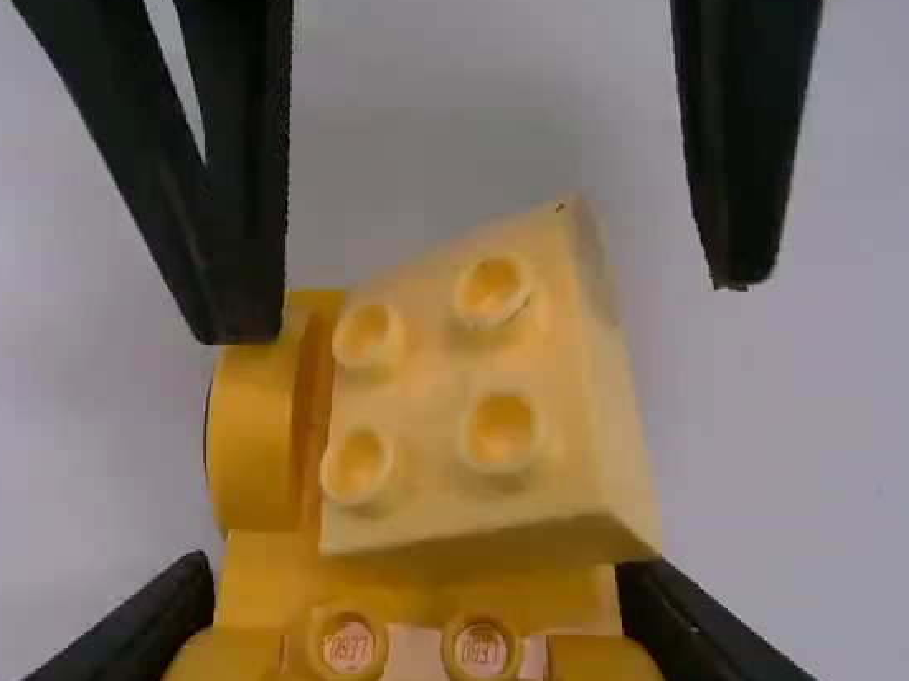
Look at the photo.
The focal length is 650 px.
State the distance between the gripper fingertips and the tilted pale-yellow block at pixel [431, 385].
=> around 1.5 inches
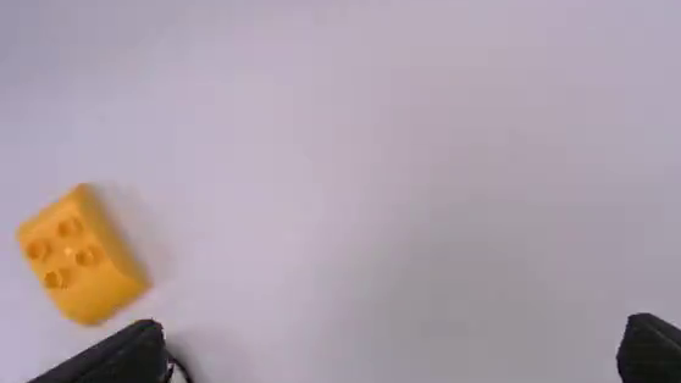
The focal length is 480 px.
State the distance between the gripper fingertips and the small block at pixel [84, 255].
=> around 7.3 inches
